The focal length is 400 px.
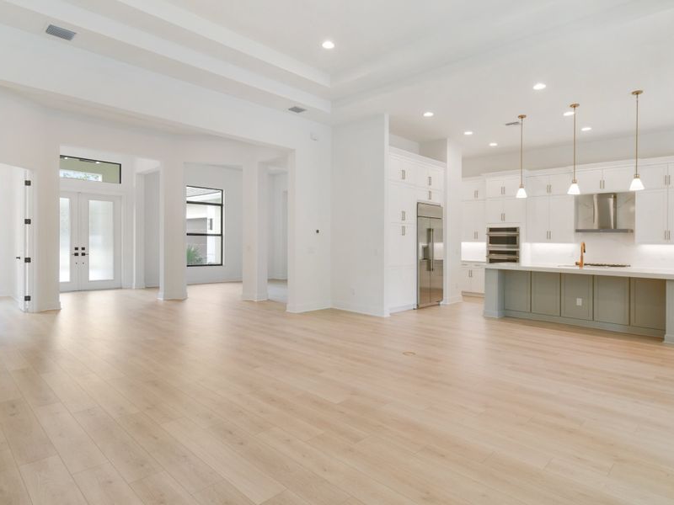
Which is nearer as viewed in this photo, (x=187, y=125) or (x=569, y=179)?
(x=187, y=125)

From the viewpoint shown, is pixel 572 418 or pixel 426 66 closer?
pixel 572 418

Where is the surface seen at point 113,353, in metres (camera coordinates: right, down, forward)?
(-2.38, 1.08, 4.22)

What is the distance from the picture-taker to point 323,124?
729cm

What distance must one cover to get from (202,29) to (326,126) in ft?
10.5

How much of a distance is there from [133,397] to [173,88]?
12.8ft

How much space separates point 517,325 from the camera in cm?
600

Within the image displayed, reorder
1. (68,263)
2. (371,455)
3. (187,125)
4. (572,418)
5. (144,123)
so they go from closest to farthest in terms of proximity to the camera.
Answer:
(371,455)
(572,418)
(187,125)
(144,123)
(68,263)

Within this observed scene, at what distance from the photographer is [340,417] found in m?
2.74

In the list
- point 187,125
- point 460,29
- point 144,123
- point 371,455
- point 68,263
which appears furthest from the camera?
point 68,263

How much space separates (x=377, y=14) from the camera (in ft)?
14.2

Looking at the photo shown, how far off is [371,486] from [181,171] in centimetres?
824

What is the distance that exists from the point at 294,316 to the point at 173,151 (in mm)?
4694

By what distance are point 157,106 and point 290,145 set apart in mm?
2281

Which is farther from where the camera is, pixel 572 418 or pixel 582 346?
pixel 582 346

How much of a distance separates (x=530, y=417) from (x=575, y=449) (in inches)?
17.0

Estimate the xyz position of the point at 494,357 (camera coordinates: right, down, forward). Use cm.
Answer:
(167, 112, 426)

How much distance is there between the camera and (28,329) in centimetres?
536

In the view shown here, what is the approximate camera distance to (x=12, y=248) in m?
8.45

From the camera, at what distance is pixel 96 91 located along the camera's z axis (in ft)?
14.7

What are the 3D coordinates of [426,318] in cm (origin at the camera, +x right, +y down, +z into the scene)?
(147, 108, 652)

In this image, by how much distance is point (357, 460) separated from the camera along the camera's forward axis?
2178 mm

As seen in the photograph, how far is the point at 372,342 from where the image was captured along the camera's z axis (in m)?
4.91
